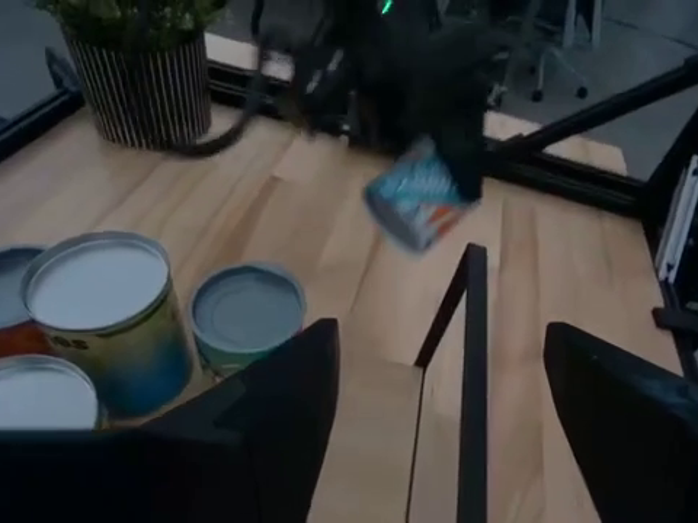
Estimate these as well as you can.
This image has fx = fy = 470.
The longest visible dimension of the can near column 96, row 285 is 4.4 inches.
